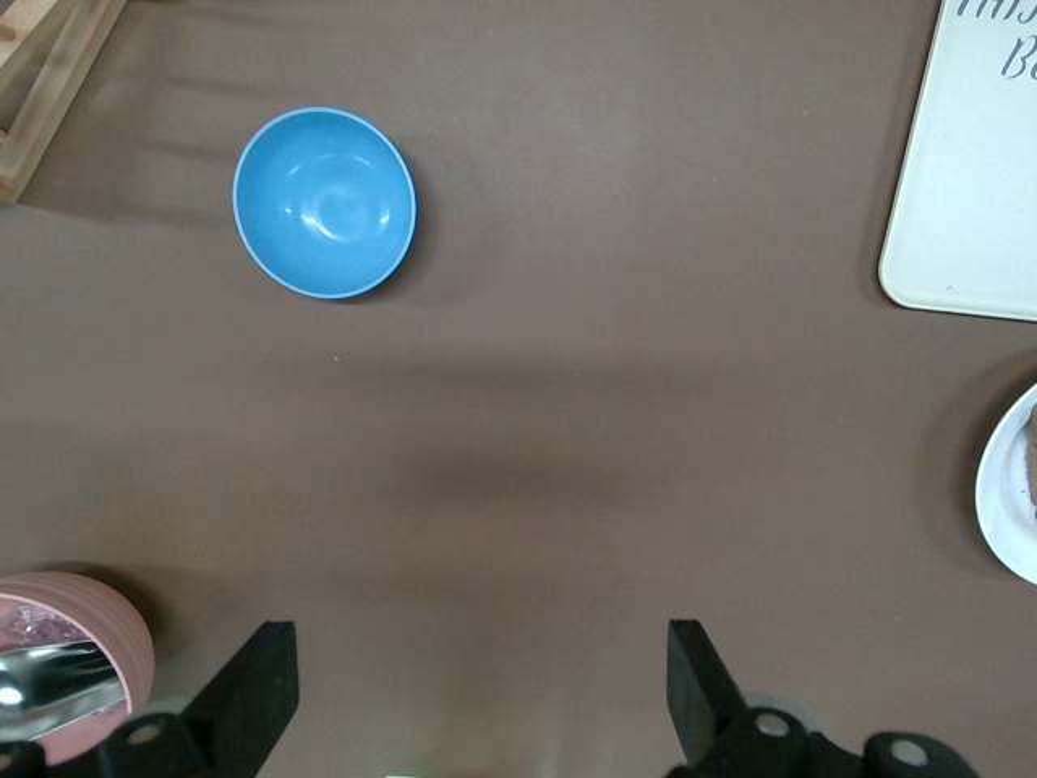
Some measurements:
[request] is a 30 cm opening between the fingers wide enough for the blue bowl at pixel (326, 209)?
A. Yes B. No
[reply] A. Yes
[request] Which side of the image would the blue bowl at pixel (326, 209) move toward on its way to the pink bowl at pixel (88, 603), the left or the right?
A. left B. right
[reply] A. left
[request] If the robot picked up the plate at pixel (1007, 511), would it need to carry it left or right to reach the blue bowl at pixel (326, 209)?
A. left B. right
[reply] A. left
